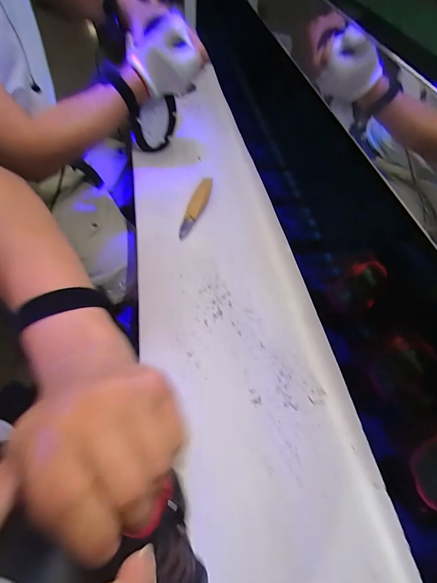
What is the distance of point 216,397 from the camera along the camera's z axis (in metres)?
0.419

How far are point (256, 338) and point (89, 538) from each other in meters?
0.362

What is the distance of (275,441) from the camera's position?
15.42 inches

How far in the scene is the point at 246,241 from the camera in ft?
1.937

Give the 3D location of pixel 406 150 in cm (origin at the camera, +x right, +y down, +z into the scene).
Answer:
(45.5, -34.2, 78.9)

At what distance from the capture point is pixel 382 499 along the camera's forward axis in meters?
0.360

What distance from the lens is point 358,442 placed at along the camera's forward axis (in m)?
0.391

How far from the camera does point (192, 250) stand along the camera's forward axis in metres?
0.576

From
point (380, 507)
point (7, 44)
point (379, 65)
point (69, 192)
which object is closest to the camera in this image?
point (380, 507)

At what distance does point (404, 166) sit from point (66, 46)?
90.2 centimetres

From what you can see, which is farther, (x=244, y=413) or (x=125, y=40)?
(x=125, y=40)

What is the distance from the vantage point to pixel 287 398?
424mm

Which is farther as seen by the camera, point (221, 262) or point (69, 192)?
point (69, 192)

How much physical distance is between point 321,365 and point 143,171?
0.516 m

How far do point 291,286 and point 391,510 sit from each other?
1.033ft

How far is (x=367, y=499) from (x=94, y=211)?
2.381ft

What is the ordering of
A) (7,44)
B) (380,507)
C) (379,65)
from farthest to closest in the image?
(379,65), (7,44), (380,507)

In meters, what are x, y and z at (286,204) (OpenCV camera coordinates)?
(0.166, -0.211, 0.792)

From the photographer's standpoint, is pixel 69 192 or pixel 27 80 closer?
pixel 27 80

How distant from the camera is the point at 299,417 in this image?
1.340ft

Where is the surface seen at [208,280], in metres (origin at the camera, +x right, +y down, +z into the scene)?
(-0.016, -0.017, 0.528)

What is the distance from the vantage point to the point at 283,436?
0.395 metres

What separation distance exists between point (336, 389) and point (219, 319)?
187mm
